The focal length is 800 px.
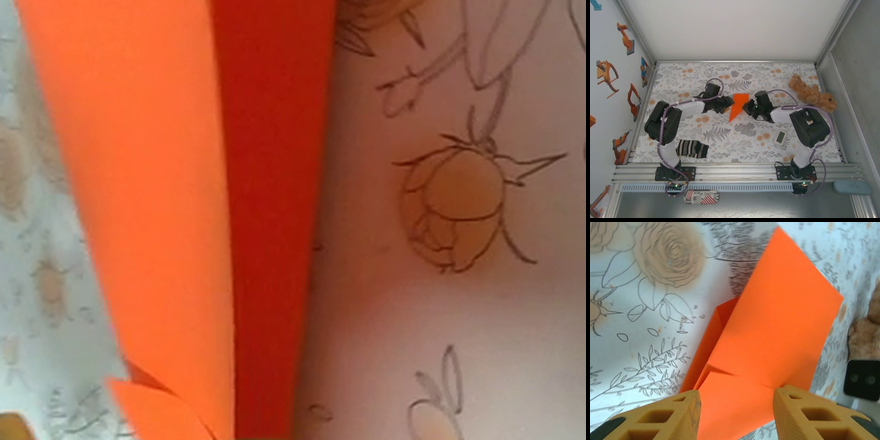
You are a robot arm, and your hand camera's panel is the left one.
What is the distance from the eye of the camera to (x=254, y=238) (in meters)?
0.126

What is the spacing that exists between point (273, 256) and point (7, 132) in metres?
0.122

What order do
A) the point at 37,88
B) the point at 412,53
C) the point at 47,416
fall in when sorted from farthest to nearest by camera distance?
the point at 47,416 > the point at 37,88 > the point at 412,53

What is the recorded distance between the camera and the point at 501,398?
0.114 metres

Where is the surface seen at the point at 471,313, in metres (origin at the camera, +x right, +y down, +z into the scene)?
(0.025, 0.013, 0.114)

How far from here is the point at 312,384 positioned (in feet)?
0.470

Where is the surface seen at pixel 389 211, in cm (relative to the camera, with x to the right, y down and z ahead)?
(1.4, -0.1, 12.1)

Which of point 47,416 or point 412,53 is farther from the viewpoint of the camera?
point 47,416

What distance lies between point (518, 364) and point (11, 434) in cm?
10.3

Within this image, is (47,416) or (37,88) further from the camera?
(47,416)

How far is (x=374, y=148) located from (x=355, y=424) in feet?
0.158

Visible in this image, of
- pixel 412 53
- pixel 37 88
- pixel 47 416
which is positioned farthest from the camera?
pixel 47 416

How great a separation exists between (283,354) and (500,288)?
0.127ft

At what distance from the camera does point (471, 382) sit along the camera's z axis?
11.7cm

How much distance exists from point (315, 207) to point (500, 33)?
0.133ft

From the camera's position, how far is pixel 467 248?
112 mm

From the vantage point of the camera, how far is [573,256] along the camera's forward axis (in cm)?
10.1

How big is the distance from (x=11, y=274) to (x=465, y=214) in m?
0.167

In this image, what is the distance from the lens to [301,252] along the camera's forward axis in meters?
0.128

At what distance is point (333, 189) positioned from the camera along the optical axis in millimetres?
128

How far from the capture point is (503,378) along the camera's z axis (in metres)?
0.113

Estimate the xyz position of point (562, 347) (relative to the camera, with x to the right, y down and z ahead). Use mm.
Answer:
(34, 16, 105)
